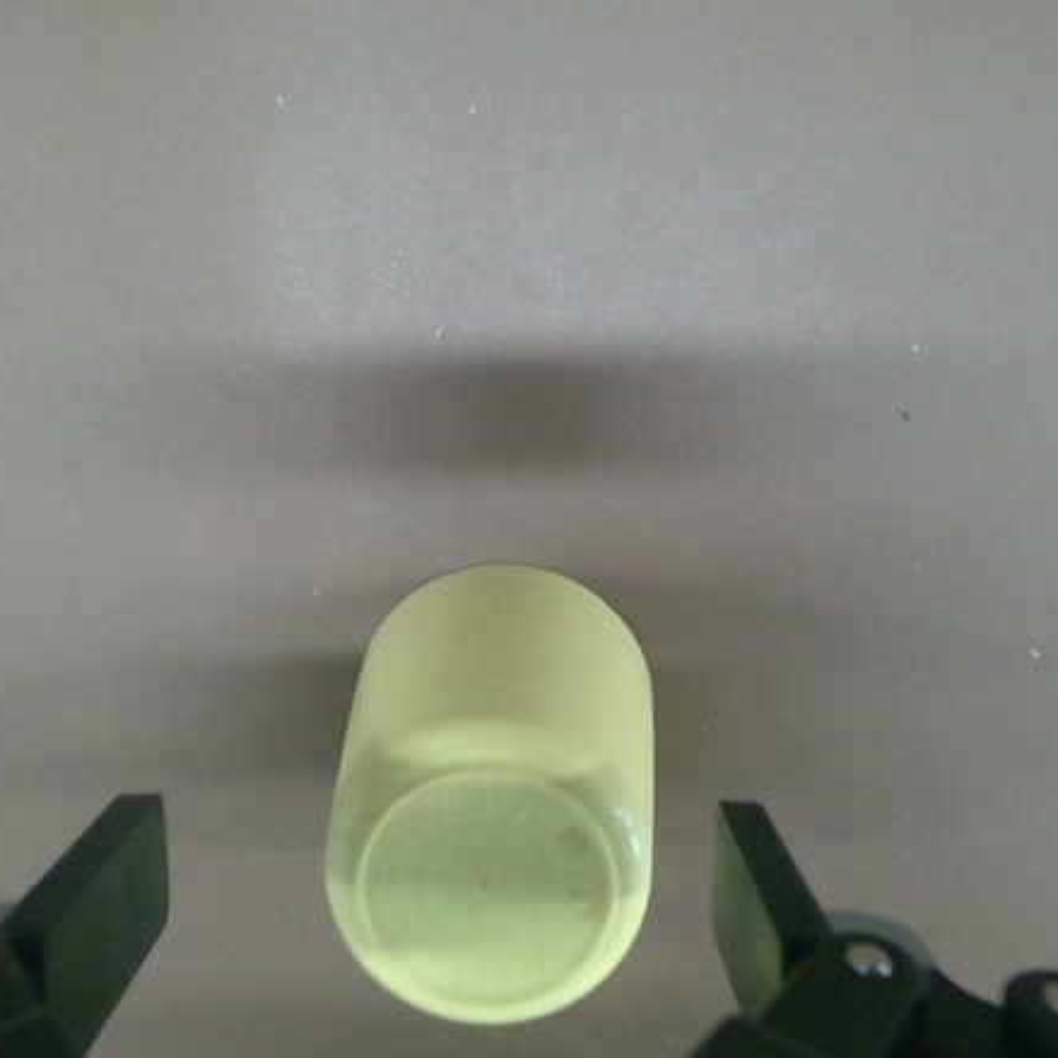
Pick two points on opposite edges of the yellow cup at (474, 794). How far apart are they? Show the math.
Real size: about 5.6 cm
Opposite edges: (336, 794), (651, 794)
Size in the image = 651 - 336 = 315 px
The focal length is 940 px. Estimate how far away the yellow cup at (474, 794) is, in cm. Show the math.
Distance = focal length * real size / size in the image = 940 * 5.6 / 315 = 16.7 cm
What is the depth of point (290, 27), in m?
0.220
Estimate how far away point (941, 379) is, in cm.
22.5
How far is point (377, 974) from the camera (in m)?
0.161
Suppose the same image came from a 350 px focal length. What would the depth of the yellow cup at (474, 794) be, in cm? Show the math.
Distance = focal length * real size / size in the image = 350 * 5.6 / 315 = 6.2 cm
